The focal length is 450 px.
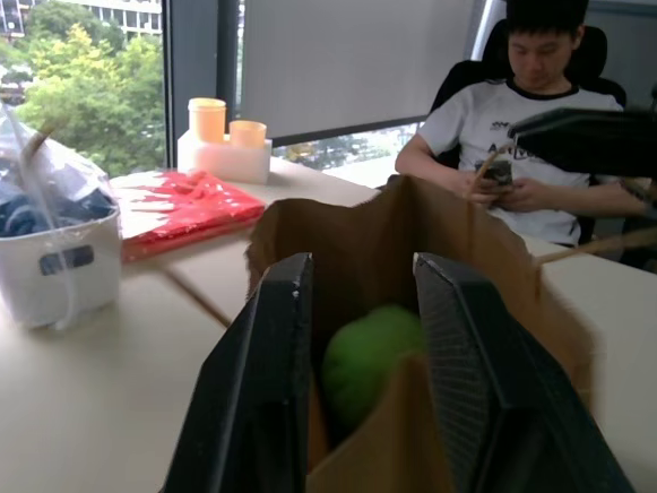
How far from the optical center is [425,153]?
1069 millimetres

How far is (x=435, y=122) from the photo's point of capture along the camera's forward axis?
1.053 m

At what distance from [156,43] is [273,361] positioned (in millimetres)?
1122

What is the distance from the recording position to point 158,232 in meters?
0.504

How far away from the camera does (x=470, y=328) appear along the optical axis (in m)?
0.069

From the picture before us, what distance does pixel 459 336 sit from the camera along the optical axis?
7.1 centimetres

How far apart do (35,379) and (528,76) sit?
0.974 m

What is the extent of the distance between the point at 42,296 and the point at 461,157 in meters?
0.912

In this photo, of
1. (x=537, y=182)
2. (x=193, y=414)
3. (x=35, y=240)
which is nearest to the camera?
(x=193, y=414)

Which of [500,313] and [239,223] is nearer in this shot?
[500,313]

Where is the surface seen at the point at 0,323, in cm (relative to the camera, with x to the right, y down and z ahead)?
(-28.2, 6.7, 37.2)

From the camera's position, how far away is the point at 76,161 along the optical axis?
1.330 ft

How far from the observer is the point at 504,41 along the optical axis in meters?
0.989

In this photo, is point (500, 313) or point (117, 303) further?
point (117, 303)

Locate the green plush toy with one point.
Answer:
(366,356)

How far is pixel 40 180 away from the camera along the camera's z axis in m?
0.372

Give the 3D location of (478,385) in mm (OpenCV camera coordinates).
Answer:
(21, 20, 64)

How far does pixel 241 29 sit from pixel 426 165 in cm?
51.8
